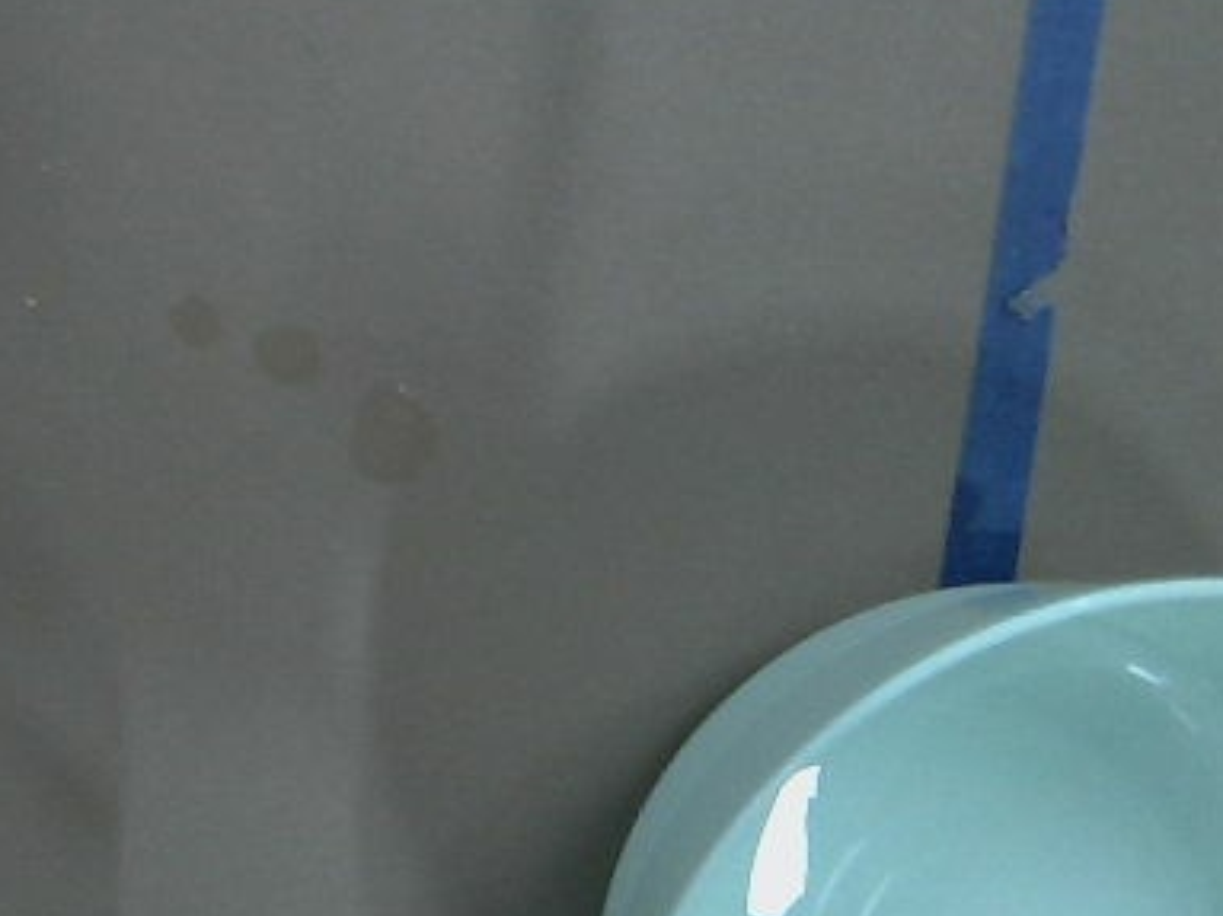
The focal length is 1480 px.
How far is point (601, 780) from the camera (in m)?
0.188
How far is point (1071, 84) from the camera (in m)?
0.185
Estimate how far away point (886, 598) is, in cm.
19.0
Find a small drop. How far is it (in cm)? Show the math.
Location: (394, 429)
Edges: (394, 384), (394, 483)
Apparent size = 483 - 384 = 99 px
Actual size ≈ 1.2 cm
Distance = focal length × actual size / apparent size = 1480 × 1.2 / 99 = 17.9 cm
